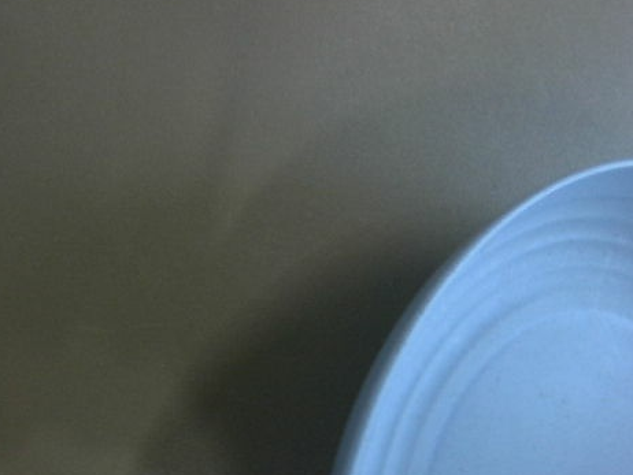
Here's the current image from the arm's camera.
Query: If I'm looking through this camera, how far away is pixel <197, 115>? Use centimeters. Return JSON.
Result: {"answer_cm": 17.8}
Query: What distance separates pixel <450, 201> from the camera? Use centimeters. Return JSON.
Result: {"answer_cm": 21.3}
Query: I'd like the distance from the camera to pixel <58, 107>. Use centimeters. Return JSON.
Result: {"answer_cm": 16.3}
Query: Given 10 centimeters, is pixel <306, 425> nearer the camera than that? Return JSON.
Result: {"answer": false}
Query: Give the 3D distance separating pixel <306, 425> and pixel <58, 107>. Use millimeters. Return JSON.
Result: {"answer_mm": 115}
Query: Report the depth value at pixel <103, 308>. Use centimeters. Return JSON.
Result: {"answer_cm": 16.8}
